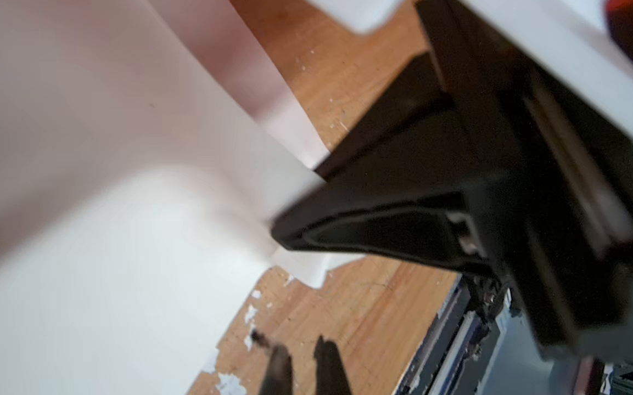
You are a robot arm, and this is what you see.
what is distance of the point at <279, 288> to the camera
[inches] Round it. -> 8
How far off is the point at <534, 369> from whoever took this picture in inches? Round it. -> 21
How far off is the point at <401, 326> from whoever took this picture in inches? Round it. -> 12
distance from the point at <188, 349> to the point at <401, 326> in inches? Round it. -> 7
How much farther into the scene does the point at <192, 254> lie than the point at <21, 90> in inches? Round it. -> 2
